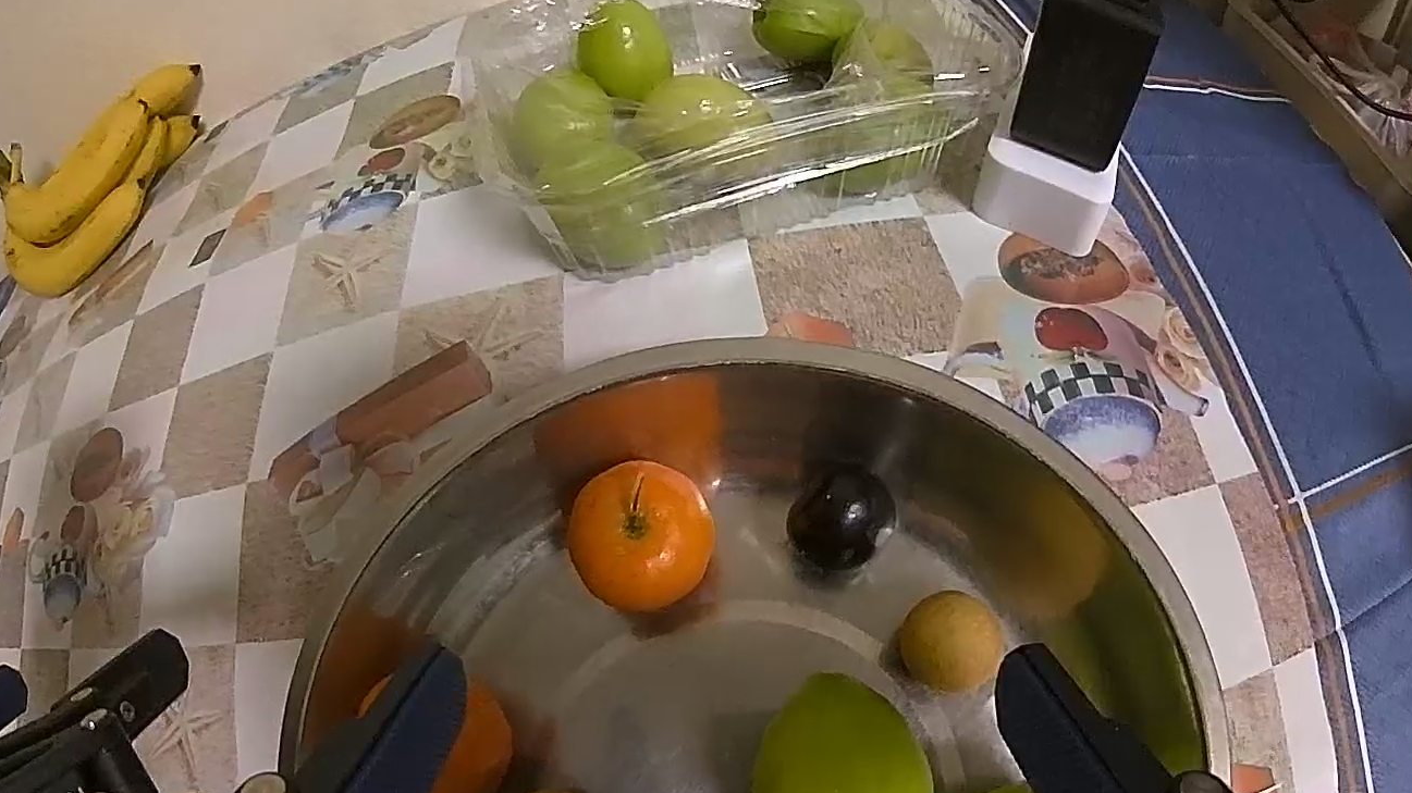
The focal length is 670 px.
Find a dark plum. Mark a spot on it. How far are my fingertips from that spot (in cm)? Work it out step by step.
Where the fingertips would meet: pixel (731, 648), depth ≈ 12.9 cm
Dark plum: pixel (840, 513), depth ≈ 15.7 cm
Forward = object depth - fingertip depth = 15.7 - 12.9 = 2.8 cm
Right of the fingertips ≈ 2.6 cm
Down from the fingertips ≈ -2.5 cm
Straight-line distance = √(forward² + right² + down²) = √(2.8² + 2.6² + (-2.5)²) = 4.6 cm
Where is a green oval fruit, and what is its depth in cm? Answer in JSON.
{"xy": [840, 769], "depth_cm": 12.4}
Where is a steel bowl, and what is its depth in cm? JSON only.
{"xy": [648, 715], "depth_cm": 16.4}
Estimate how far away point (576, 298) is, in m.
0.222
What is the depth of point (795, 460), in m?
0.179
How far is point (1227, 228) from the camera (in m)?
0.214
